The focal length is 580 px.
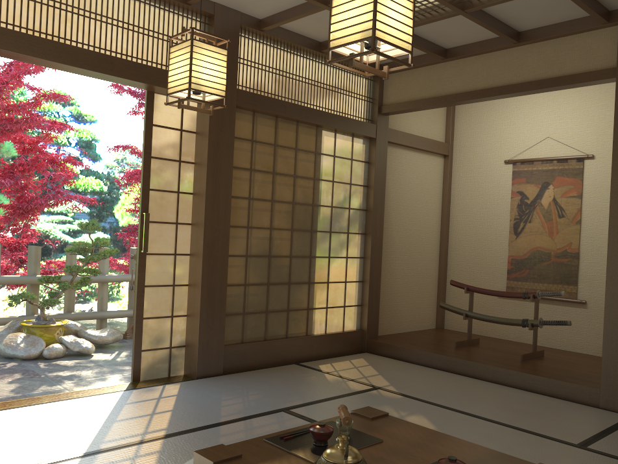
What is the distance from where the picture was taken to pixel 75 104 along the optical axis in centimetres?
1010

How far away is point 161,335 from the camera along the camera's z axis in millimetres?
4571

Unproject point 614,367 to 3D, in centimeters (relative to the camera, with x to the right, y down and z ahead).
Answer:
(225, 100, 422)

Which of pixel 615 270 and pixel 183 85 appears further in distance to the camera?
pixel 615 270

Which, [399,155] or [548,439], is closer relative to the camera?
[548,439]

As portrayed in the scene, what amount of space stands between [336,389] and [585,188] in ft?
11.1

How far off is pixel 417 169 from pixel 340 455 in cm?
517

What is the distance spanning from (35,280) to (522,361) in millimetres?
5058

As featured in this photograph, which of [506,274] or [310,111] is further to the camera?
[506,274]

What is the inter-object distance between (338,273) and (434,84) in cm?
208

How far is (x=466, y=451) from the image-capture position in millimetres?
2315

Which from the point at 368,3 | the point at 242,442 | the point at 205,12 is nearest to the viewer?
the point at 368,3

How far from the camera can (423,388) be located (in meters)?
4.60

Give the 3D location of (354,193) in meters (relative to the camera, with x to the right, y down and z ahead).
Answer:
(0.47, -0.40, 5.91)

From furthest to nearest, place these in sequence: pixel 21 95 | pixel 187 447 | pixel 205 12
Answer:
pixel 21 95, pixel 205 12, pixel 187 447

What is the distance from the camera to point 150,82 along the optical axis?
13.9 ft

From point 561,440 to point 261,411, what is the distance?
6.17 feet

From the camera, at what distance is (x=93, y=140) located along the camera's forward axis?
1028cm

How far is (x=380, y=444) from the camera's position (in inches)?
92.2

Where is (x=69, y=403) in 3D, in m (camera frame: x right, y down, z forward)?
(-1.57, 1.12, 3.77)

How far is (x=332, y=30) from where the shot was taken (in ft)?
6.89

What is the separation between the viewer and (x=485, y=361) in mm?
5119

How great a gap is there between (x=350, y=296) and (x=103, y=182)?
247 inches
